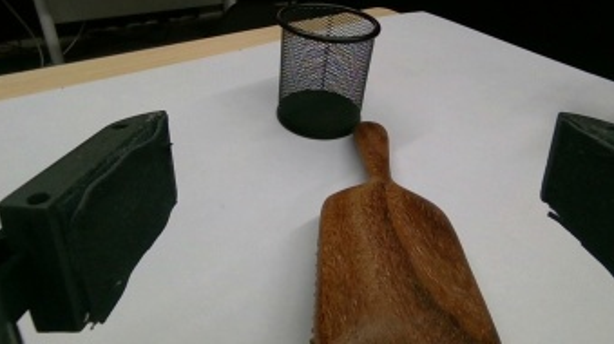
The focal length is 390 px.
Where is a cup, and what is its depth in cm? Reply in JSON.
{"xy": [328, 67], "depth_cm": 32.2}
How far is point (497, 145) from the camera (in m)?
0.387
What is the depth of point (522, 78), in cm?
53.3
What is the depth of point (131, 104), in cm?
37.3
